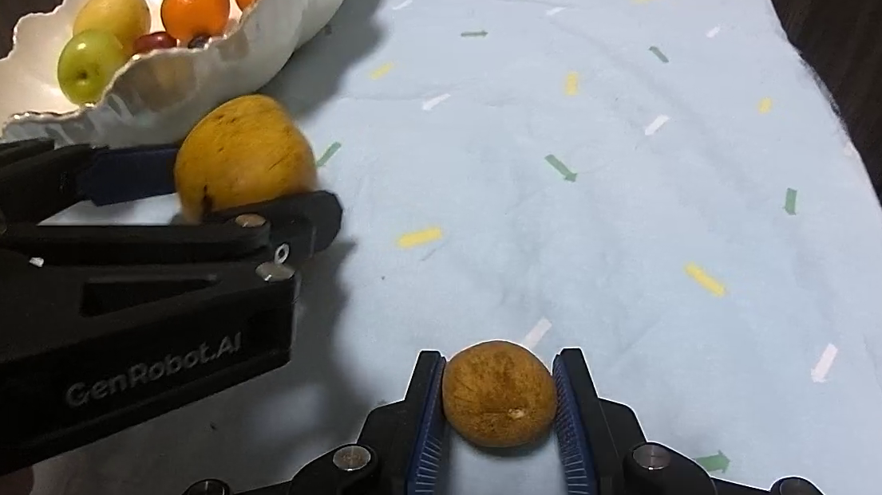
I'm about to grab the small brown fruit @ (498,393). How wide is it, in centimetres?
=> 2.6
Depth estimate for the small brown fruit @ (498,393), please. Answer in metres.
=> 0.105
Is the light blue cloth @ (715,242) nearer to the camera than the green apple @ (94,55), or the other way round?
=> light blue cloth
